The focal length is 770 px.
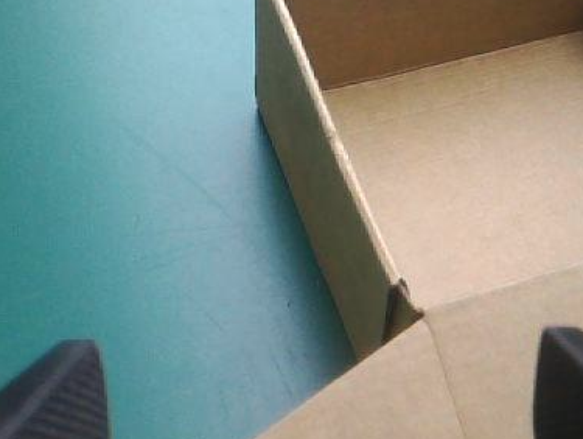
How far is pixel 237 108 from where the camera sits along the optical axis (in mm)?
437

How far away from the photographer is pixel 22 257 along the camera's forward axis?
38.4 centimetres

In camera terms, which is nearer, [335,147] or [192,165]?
[335,147]

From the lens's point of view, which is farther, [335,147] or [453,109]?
[453,109]

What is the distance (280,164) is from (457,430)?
7.94 inches

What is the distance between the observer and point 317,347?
356 millimetres

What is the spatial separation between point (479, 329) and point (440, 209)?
5.67 inches

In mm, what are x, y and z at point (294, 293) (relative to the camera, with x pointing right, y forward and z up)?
(2, 371, -35)

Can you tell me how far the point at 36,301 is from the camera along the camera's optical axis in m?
0.371

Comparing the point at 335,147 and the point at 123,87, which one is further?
the point at 123,87

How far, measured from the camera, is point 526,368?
256 mm

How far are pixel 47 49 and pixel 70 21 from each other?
0.085 ft

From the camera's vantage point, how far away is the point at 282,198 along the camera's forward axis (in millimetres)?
402

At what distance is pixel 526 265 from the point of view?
378 mm

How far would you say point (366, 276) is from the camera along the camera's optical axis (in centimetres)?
29.2

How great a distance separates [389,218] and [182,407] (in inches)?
5.42

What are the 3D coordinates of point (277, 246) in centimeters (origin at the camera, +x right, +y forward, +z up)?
(-0.7, 38.5, -1.4)

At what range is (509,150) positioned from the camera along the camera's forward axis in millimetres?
417

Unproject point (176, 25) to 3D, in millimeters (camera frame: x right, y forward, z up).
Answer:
(-71, 474, 120)

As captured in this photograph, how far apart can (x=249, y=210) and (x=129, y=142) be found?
0.081 meters
